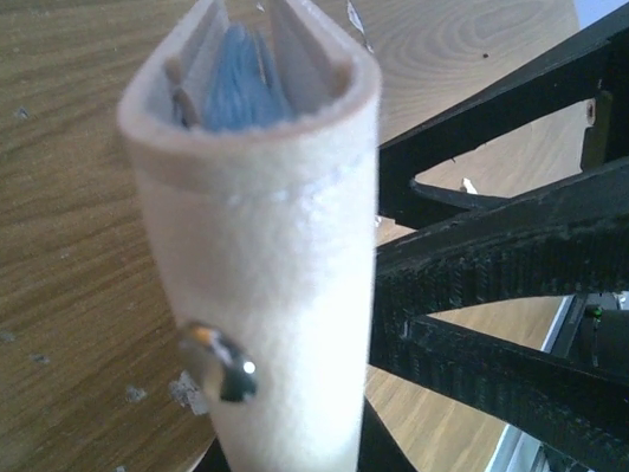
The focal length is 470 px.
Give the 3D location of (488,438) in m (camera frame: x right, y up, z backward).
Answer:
(0.089, -0.103, -0.236)

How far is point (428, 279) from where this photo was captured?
68 millimetres

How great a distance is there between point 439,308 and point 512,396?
0.020 metres

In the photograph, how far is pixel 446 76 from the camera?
0.797ft

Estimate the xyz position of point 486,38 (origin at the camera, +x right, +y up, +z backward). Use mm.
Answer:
(106, 122, -288)

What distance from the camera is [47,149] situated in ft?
0.330

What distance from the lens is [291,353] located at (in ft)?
0.152

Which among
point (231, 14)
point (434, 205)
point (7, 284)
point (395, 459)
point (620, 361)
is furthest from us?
point (620, 361)

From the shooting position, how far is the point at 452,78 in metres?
0.247

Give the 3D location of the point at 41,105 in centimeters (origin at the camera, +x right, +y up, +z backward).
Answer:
(-6.0, 2.9, -10.1)

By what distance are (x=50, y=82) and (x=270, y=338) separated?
91 mm

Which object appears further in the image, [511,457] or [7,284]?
[511,457]

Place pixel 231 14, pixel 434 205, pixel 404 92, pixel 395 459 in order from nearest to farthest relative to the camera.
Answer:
pixel 395 459 < pixel 434 205 < pixel 231 14 < pixel 404 92

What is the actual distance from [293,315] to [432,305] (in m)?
0.033

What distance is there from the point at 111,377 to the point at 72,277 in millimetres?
25

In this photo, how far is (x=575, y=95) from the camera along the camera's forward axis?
10.5 centimetres

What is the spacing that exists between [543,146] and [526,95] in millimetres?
270

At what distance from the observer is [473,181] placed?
0.253 meters

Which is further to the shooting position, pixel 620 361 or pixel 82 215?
pixel 620 361

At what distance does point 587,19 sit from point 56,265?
556 millimetres

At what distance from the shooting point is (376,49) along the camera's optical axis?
0.199 metres

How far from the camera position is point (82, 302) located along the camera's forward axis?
10.2cm

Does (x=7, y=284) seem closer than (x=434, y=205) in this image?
Yes
